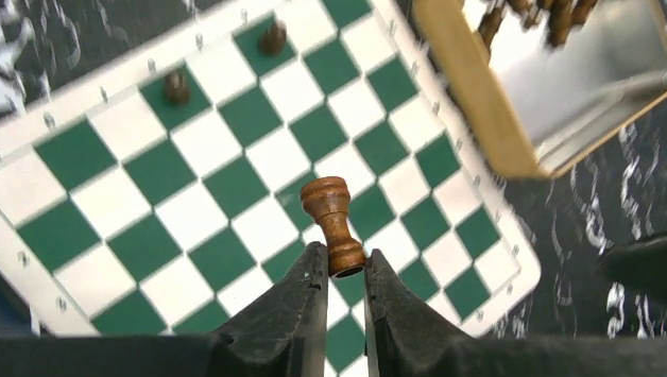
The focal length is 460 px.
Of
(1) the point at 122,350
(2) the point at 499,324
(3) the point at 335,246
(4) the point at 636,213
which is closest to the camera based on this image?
(1) the point at 122,350

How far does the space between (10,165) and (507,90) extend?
0.377 m

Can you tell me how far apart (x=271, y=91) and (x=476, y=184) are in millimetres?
189

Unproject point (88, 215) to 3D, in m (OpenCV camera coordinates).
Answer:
(-0.160, 0.018, 0.306)

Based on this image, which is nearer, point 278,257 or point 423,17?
point 278,257

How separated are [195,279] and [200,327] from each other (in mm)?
34

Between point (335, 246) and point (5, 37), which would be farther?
point (5, 37)

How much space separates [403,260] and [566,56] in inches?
9.69

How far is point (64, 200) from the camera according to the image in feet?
0.990

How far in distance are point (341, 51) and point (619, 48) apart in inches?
11.06

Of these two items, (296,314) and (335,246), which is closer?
(296,314)

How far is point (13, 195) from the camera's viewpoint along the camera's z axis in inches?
11.55

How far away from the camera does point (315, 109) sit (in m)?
0.351

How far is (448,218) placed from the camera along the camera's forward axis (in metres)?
0.384

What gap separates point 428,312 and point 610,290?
44.2 centimetres

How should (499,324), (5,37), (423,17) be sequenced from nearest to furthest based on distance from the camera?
(5,37) < (423,17) < (499,324)

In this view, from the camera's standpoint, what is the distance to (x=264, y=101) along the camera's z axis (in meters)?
0.340

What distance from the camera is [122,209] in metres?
0.312

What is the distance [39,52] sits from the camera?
29.9 centimetres

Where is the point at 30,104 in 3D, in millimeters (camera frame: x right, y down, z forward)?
(-192, -53, 298)

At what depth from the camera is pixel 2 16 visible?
0.963ft

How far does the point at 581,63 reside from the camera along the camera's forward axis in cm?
42.4

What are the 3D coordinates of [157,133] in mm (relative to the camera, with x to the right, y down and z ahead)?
(-119, -37, 318)
